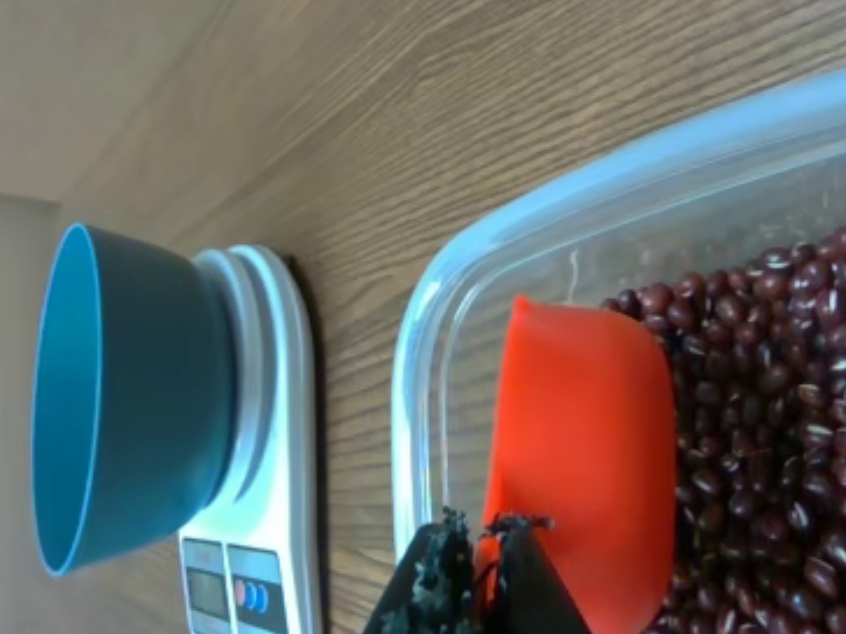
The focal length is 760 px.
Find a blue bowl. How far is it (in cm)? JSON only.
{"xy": [134, 392], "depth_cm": 30.9}
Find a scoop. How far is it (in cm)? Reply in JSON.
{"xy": [583, 423], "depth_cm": 12.2}
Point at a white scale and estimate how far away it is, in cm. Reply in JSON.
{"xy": [248, 544], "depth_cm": 37.5}
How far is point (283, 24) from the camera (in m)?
0.460
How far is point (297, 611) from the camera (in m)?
0.340
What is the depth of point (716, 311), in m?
0.173
